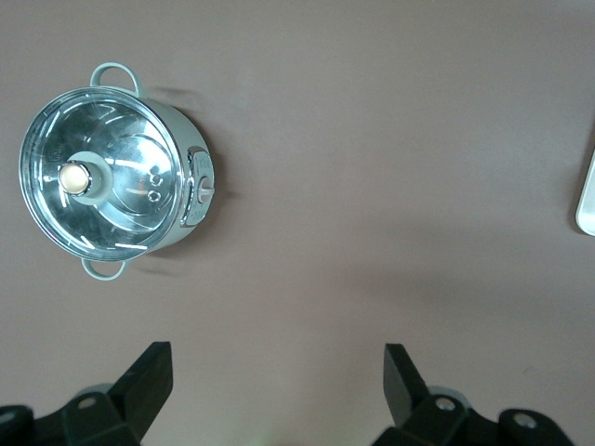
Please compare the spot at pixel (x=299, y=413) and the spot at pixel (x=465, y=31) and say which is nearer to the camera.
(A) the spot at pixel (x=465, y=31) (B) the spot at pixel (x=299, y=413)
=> (A)
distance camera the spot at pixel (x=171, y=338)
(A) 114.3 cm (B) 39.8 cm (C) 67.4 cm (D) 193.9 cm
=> (C)
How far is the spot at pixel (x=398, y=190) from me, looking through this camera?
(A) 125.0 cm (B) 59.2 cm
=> (B)
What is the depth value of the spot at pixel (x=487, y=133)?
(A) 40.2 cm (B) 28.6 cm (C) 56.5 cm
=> (C)
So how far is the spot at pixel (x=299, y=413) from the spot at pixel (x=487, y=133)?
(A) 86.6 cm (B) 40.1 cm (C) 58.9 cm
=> (C)
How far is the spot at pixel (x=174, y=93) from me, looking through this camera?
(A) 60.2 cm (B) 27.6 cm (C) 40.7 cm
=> (A)
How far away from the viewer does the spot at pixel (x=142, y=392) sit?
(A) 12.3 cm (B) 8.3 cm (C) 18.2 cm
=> (A)
